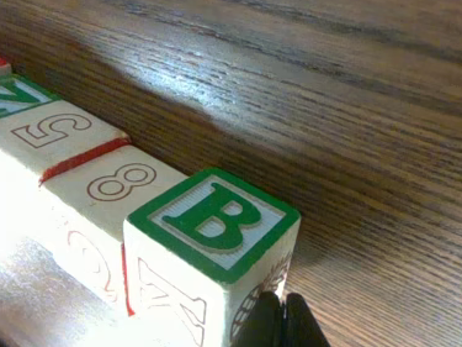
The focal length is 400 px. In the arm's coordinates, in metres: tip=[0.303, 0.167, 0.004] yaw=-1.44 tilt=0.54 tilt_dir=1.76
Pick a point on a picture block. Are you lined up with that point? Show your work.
Picture block: at (210, 236)
Going straight down, the gripper lands at: (305, 278)
Error right in the image ≈ -0.013 m
Error up in the image ≈ 0.022 m
Image right, in the arm's axes = (cos(yaw), sin(yaw)) = (cos(-1.44), sin(-1.44)) = (0.130, -0.991)
Image up, in the arm's axes = (-sin(yaw), cos(yaw)) = (0.991, 0.130)
Move = error right × image right + error up × image up = -0.013 × (0.130, -0.991) + 0.022 × (0.991, 0.130) = (0.020, 0.016) m
Goal = tip + move = (0.303, 0.167) + (0.020, 0.016) = (0.323, 0.183) m
Distance to move = √(0.020² + 0.016²) = 0.026 m
Lined up (within 0.02 m)? 0.026 ≥ 0.02, so no
